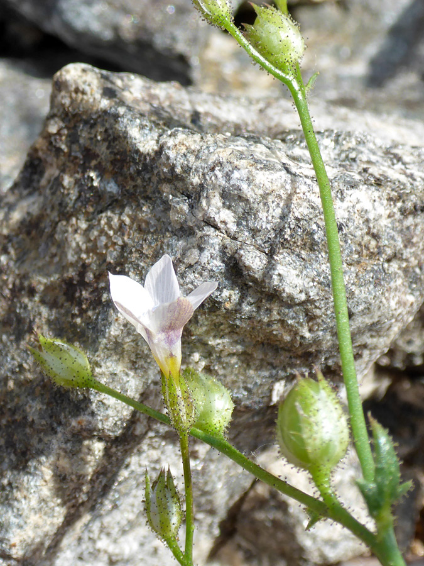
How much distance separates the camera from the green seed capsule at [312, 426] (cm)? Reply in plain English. About 5.9 centimeters.
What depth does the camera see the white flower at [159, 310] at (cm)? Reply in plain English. 6.2 centimeters.
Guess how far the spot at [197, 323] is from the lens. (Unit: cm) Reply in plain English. Close to 7.0 centimeters.
